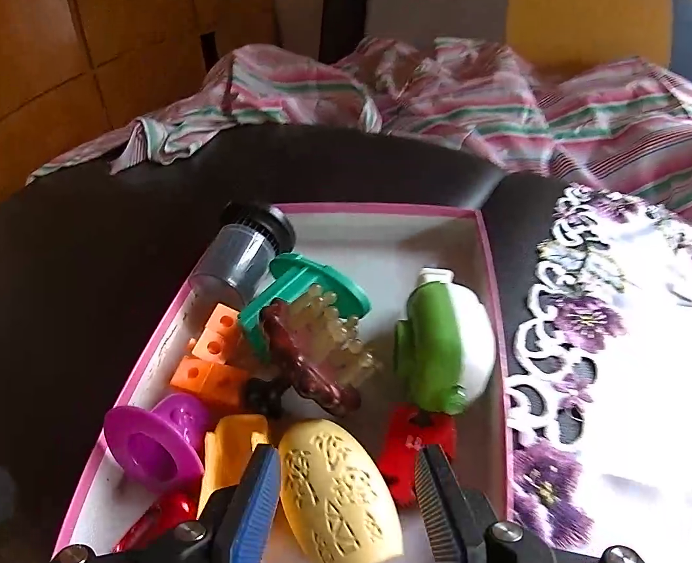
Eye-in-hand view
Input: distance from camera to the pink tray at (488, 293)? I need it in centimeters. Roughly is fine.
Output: Approx. 22cm
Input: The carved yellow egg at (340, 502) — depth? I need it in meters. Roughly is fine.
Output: Approx. 0.13m
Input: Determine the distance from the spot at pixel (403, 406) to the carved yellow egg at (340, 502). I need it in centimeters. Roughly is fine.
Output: Approx. 6cm
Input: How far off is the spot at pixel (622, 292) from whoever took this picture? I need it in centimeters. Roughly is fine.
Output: Approx. 26cm
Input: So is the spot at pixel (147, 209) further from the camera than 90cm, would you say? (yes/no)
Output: No
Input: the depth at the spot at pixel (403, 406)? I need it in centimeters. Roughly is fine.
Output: Approx. 18cm
